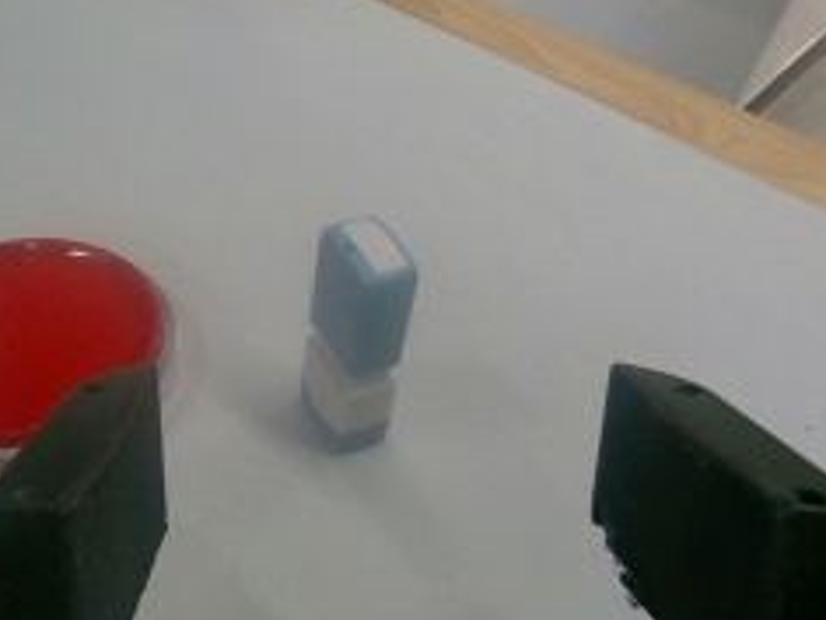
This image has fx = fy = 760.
Input: How big is the pale blue block at (362, 264) along its longest side (inches)?
Output: 1.4 in
Input: At what distance from the camera does the pale blue block at (362, 264) appear (inches)?
Output: 6.4 in
